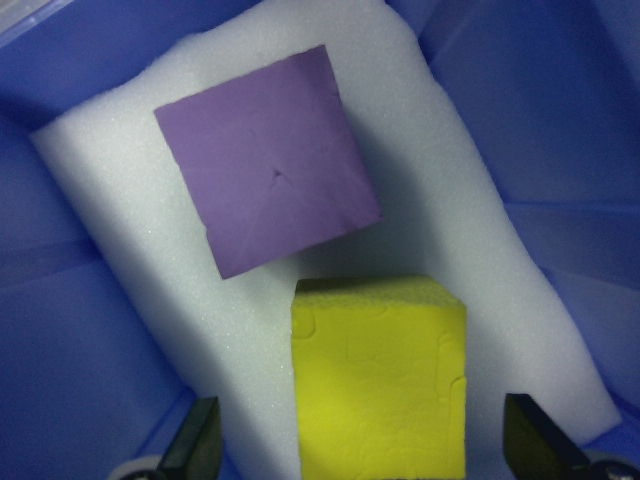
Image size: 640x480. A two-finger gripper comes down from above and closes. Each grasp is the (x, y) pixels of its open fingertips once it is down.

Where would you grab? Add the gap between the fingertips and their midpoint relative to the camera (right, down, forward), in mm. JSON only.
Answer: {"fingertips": [[184, 205], [376, 131]], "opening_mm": 79, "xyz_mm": [-17, -27, 177]}

